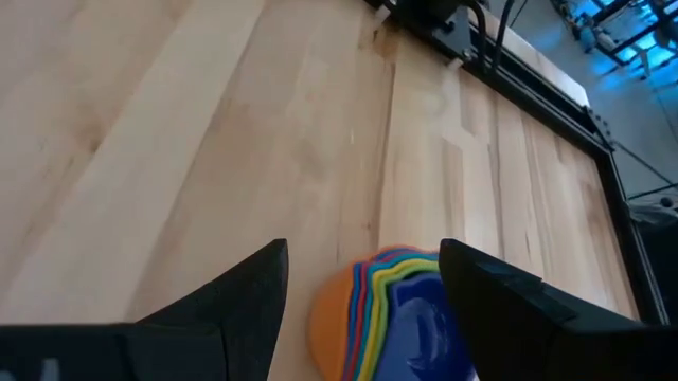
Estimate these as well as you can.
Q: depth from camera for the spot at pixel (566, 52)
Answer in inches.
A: Its depth is about 121.2in.
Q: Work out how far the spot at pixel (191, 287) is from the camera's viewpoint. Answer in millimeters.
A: Depth: 178mm.
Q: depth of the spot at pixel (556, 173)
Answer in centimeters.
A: Maybe 44.6cm.
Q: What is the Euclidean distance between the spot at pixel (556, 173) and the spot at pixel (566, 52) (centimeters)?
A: About 341.6cm apart.
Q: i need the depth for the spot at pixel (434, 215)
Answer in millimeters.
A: Roughly 295mm from the viewpoint.
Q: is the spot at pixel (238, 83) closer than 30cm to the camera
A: yes
